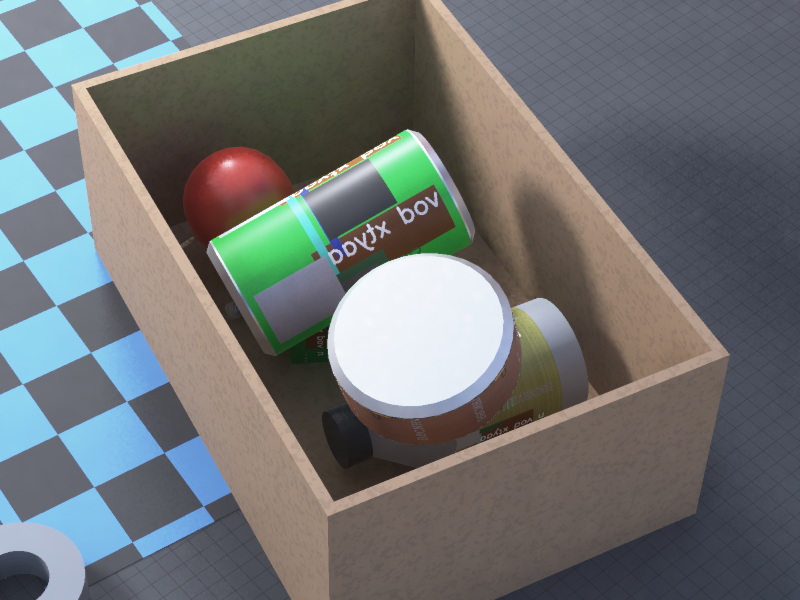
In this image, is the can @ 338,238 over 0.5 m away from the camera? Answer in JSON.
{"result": true}
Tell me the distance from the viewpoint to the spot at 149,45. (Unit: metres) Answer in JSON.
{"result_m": 1.199}
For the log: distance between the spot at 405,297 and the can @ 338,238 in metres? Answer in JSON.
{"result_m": 0.079}
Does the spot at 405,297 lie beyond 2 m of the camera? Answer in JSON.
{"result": false}
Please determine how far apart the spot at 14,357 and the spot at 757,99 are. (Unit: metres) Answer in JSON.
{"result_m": 0.466}
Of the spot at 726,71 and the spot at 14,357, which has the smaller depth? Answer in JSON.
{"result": "spot at 14,357"}
